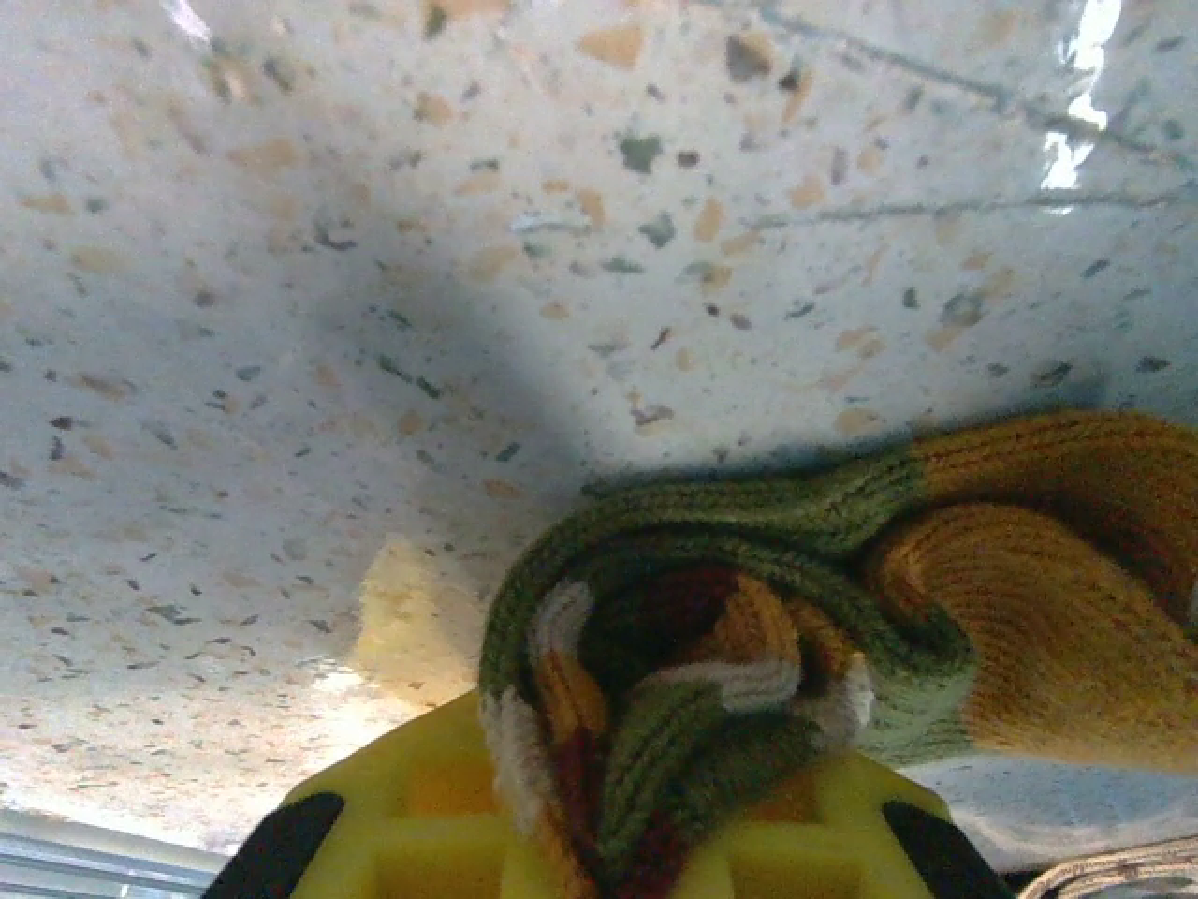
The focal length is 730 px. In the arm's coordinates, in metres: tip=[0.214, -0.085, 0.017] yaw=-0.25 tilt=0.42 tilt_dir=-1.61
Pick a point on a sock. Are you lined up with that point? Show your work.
Sock: at (749, 637)
Where the gripper would land: (601, 631)
Error right in the image ≈ 0.014 m
Error up in the image ≈ 0.025 m
Image right, in the arm's axes = (cos(yaw), sin(yaw)) = (cos(-0.25), sin(-0.25)) = (0.969, -0.247)
Image up, in the arm's axes = (-sin(yaw), cos(yaw)) = (0.247, 0.969)
Move = error right · image right + error up · image up = 0.014 · (0.969, -0.247) + 0.025 · (0.247, 0.969) = (0.020, 0.021) m
Target = tip + move = (0.214, -0.085) + (0.020, 0.021) = (0.234, -0.064) m
Length of the move = √(0.020² + 0.021²) = 0.029 m
Lined up (within 0.02 m)? 0.029 ≥ 0.02, so no
